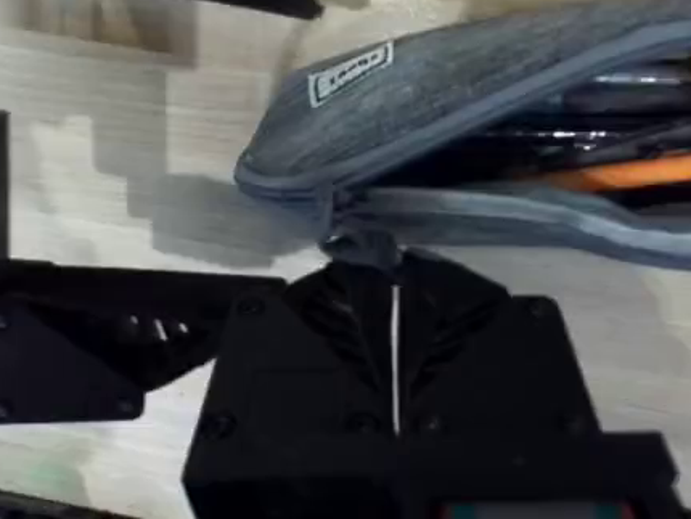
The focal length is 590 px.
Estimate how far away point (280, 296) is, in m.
0.17
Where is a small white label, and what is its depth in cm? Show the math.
Position in the image: (336, 77)
Opposite edges: (308, 94), (393, 44)
Size in the image = √((393 - 308)² + (94 - 44)²) = 99 px
Physical size ≈ 3.8 cm
Distance = focal length × physical size / size in the image = 590 × 3.8 / 99 = 22.6 cm
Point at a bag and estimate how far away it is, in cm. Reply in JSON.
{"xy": [372, 111], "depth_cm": 20.1}
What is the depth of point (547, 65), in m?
0.17
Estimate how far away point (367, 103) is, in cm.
20.6
